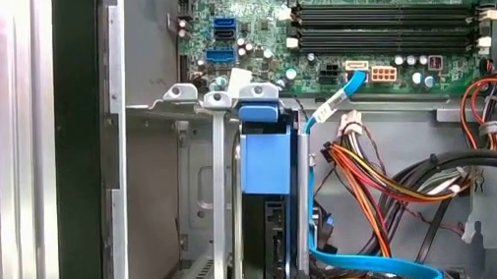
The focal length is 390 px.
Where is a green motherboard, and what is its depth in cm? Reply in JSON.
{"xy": [301, 0], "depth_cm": 30.8}
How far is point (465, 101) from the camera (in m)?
0.294
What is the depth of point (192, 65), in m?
0.314
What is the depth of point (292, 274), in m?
0.182
